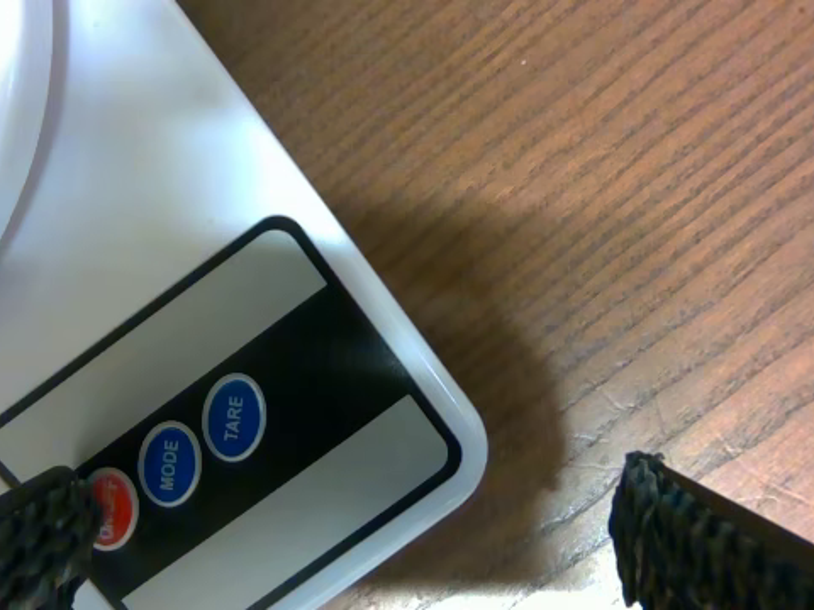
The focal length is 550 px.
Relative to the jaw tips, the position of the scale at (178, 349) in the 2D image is higher.
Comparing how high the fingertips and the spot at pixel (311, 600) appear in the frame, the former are higher.
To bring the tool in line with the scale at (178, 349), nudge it left.
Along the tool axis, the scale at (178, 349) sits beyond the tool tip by 0.01 metres.
